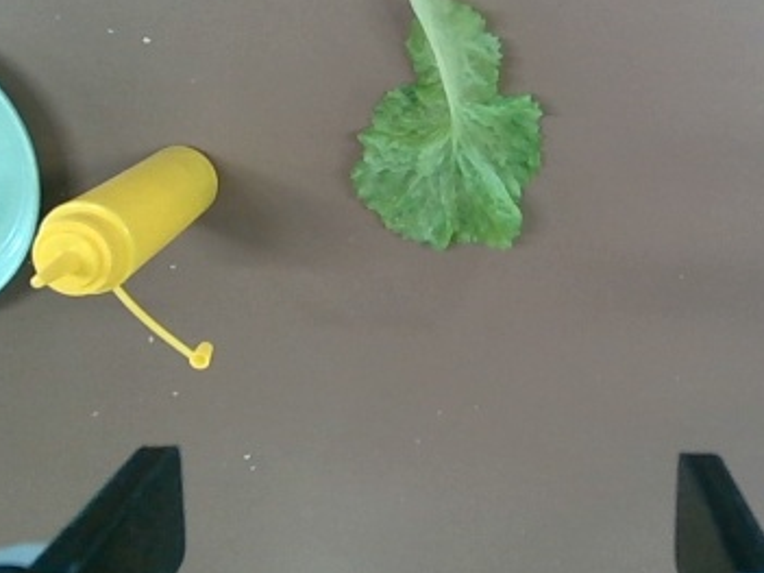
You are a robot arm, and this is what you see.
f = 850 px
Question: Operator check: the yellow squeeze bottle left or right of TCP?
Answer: Going by the photo, left.

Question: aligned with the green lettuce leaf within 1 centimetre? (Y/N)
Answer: N.

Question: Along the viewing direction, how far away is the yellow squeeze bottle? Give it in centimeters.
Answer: Estimated at 40.1 centimetres.

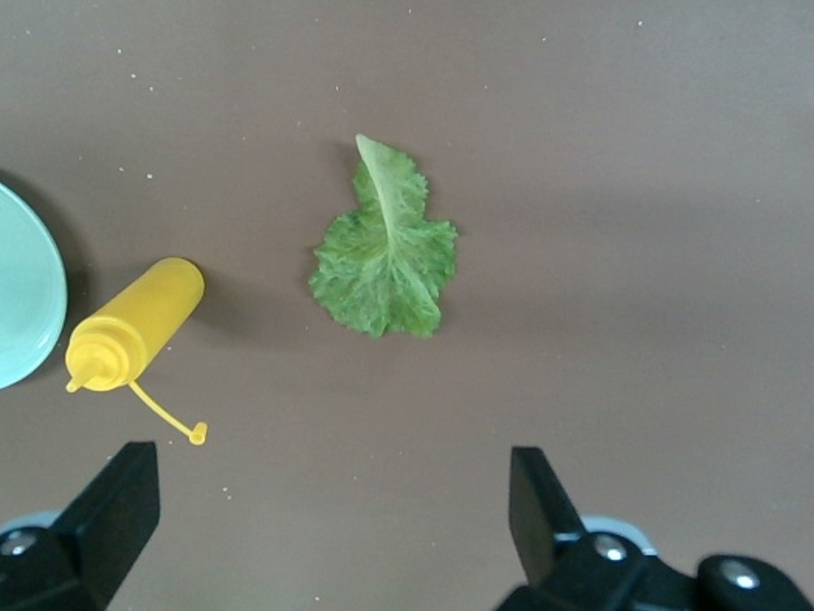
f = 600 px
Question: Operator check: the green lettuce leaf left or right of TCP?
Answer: Going by the photo, right.

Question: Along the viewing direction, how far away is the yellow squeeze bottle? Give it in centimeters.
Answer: Estimated at 35.4 centimetres.

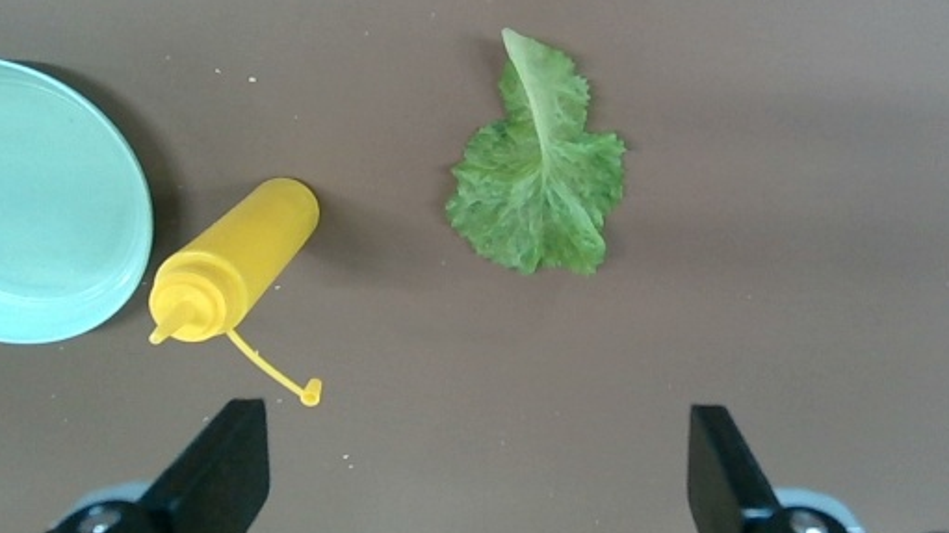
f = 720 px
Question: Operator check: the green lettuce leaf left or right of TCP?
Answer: Going by the photo, right.

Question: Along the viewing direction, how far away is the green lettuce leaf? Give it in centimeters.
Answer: Estimated at 46.7 centimetres.

